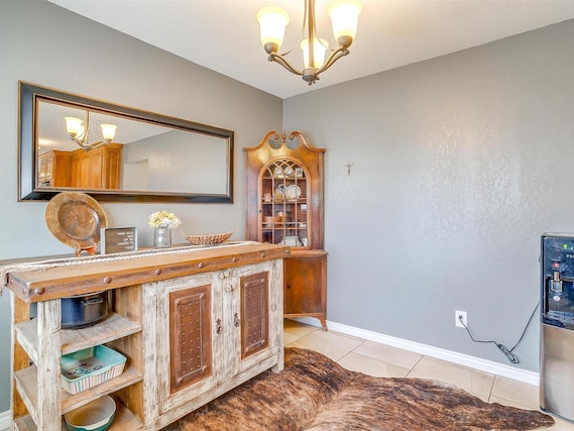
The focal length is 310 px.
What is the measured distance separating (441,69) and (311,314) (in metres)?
2.58

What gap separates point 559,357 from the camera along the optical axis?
1.89m

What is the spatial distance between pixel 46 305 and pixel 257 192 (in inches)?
82.4

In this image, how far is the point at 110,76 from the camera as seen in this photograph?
7.32 ft

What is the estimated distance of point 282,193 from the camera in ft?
10.8

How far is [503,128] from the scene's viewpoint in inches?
91.7

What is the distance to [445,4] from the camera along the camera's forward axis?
1.93 m

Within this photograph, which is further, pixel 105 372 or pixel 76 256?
pixel 76 256

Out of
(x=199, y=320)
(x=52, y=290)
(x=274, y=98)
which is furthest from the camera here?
(x=274, y=98)

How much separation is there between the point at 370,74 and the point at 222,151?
1621 millimetres

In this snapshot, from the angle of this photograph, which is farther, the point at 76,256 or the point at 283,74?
the point at 283,74

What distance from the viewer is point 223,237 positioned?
2528 mm

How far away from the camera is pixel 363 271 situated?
3.05 m

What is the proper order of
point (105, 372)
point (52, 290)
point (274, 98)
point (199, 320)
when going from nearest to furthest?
point (52, 290) < point (105, 372) < point (199, 320) < point (274, 98)

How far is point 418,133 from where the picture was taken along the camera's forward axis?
107 inches

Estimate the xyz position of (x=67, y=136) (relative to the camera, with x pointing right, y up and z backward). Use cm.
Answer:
(-142, 51, -201)

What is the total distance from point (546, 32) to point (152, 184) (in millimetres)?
3121

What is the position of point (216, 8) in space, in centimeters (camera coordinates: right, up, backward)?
(-45, 133, -198)

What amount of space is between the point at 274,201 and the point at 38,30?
2170mm

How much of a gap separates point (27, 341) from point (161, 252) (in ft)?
2.58

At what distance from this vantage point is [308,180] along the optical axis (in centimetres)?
323

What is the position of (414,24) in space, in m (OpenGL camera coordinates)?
(0.90, 1.34, -2.14)

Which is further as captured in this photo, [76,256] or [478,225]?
[478,225]
